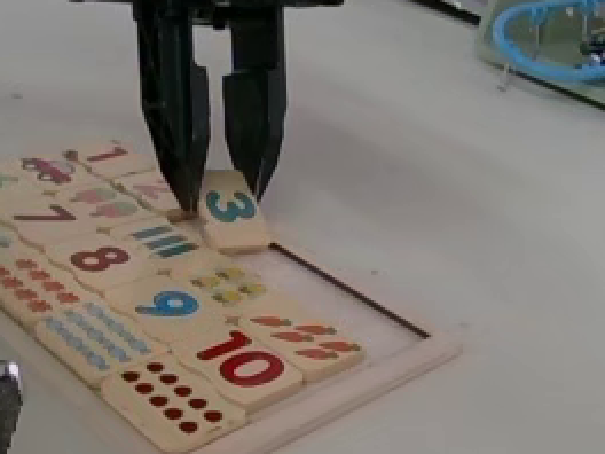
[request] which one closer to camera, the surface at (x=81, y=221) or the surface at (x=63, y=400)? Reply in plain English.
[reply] Closer: the surface at (x=63, y=400)
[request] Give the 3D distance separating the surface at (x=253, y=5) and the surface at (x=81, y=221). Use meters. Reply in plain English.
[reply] About 0.100 m, straight-line.
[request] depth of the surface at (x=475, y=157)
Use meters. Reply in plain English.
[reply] Its depth is about 0.472 m.
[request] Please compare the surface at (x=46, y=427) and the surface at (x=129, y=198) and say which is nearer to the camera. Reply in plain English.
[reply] Looks like the surface at (x=46, y=427).
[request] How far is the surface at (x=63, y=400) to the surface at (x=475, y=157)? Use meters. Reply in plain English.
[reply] About 0.290 m.
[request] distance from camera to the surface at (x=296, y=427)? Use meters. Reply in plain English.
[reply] About 0.246 m.
